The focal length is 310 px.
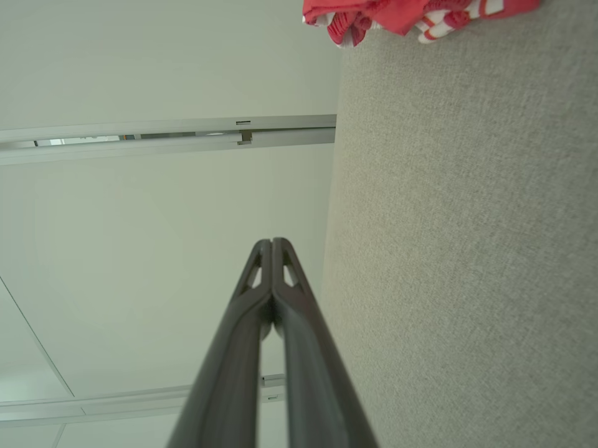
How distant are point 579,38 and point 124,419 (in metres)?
1.545

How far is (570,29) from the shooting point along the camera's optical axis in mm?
128

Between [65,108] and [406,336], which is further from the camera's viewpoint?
[65,108]

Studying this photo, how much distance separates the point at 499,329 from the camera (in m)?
0.174

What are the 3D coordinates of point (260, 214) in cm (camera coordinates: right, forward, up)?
(-11.0, 85.6, 2.4)

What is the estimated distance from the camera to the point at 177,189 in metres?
0.765

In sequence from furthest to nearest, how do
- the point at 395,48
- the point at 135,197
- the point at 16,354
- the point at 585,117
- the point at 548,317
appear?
the point at 16,354
the point at 135,197
the point at 395,48
the point at 548,317
the point at 585,117

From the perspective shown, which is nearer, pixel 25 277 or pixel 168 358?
pixel 25 277

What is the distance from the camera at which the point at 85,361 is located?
995 mm

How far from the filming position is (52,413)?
1.083 meters

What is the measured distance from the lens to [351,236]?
363 millimetres

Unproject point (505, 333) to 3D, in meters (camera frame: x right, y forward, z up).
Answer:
(0.107, 0.170, -0.057)

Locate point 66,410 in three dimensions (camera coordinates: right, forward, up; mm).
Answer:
(-924, 1092, -750)

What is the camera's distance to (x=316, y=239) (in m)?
0.938

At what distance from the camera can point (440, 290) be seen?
0.709ft

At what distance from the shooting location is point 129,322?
0.948m

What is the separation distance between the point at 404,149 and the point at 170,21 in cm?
61.1

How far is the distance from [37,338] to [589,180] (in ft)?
4.300

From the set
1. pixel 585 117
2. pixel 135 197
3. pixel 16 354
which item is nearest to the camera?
pixel 585 117

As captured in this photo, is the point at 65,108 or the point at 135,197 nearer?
the point at 65,108

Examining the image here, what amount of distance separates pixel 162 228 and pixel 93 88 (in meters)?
0.375

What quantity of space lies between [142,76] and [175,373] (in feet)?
3.373

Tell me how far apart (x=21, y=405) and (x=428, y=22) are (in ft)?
5.551
